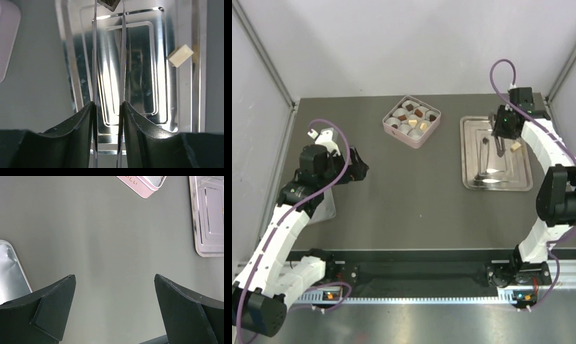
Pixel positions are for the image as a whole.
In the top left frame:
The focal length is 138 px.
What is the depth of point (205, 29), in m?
0.23
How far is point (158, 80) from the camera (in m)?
0.26
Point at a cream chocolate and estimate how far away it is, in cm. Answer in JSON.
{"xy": [180, 56], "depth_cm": 23.1}
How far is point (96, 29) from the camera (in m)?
0.26
